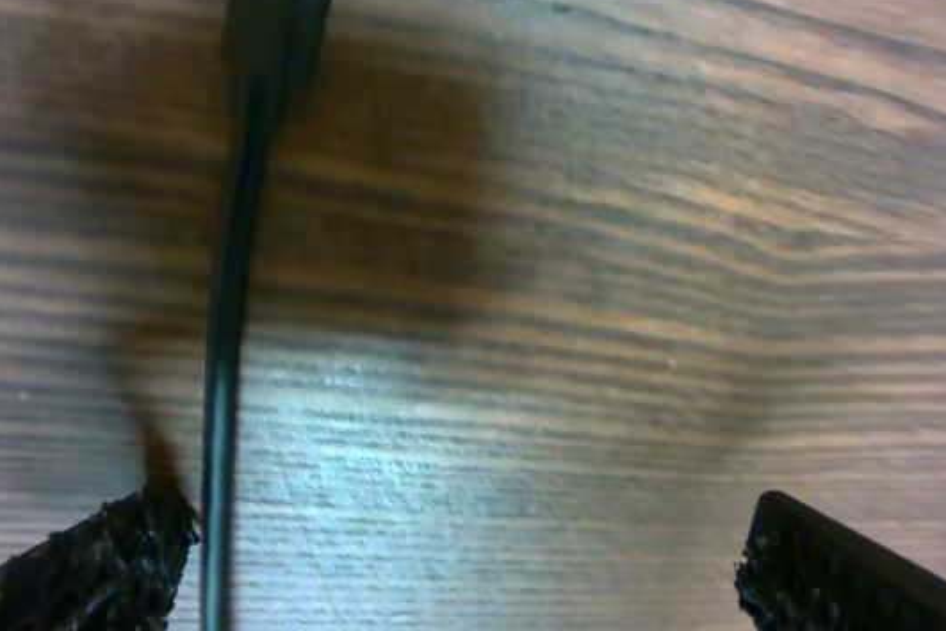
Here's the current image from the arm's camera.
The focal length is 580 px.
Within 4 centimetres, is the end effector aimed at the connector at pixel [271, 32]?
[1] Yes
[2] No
2
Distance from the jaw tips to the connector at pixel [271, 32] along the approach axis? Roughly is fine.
1 centimetre
